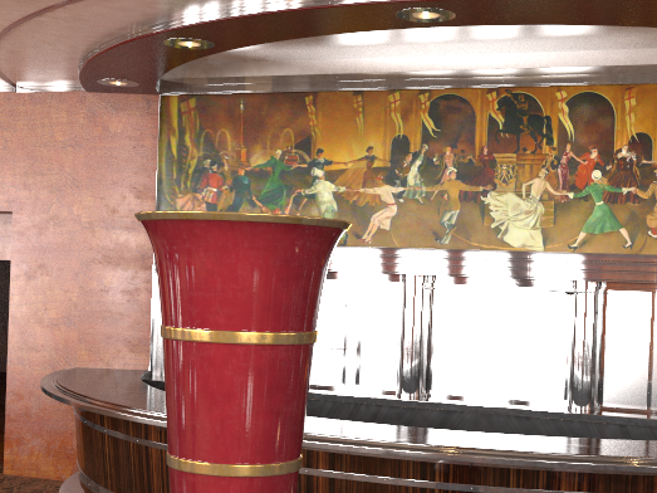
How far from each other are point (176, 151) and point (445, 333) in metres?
2.94

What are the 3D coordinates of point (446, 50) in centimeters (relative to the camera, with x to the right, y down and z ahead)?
(95, -157, 907)

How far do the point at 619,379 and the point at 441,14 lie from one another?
12.0 ft

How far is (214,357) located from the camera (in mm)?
1873

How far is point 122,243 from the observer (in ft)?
33.1

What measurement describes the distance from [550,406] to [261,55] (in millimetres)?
3794

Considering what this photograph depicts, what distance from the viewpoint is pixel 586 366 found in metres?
8.83

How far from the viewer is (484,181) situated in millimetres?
9163

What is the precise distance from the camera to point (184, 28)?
24.3 feet

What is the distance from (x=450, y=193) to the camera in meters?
9.26

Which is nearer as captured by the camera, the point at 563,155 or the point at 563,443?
the point at 563,443

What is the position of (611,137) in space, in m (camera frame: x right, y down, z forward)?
(2.22, -0.85, 8.84)

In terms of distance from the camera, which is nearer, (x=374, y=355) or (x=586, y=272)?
(x=586, y=272)

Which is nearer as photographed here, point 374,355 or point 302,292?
point 302,292

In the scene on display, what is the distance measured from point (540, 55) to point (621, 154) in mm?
1012

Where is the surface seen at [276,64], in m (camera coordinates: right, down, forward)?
(-0.45, -1.57, 9.76)

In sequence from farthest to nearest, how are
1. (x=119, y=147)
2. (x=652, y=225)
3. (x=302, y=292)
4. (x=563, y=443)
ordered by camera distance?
1. (x=119, y=147)
2. (x=652, y=225)
3. (x=563, y=443)
4. (x=302, y=292)

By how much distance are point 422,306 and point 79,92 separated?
12.1 ft

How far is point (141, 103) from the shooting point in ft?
33.3

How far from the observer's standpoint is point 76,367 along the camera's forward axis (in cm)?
1000

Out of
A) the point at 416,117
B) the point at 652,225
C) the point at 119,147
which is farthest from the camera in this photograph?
the point at 119,147

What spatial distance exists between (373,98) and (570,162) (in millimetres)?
1754

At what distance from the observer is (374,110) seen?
951 centimetres
